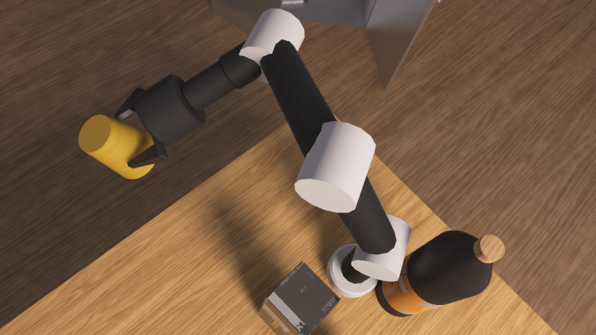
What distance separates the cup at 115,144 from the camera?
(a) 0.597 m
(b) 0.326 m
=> a
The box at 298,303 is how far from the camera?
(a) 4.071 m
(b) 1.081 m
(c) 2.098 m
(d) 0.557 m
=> d
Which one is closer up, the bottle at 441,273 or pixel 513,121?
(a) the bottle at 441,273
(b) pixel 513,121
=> a
